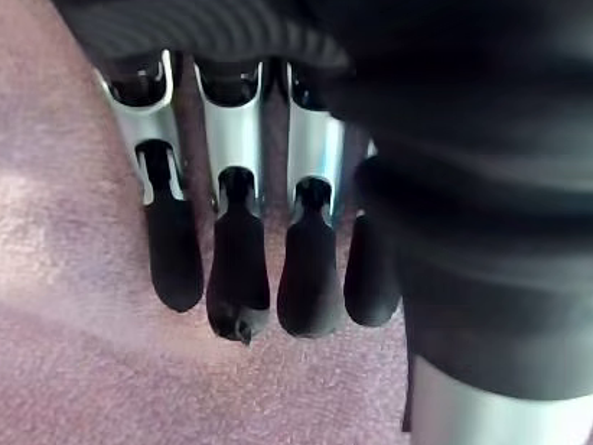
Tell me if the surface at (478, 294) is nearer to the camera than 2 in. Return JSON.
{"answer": false}
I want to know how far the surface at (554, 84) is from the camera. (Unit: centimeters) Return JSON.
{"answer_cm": 4.8}
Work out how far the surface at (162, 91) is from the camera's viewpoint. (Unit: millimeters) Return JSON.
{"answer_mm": 111}
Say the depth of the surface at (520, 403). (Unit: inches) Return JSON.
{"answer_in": 2.5}
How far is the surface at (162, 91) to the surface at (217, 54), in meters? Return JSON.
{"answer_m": 0.032}
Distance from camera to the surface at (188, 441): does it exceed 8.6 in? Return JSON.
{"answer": false}
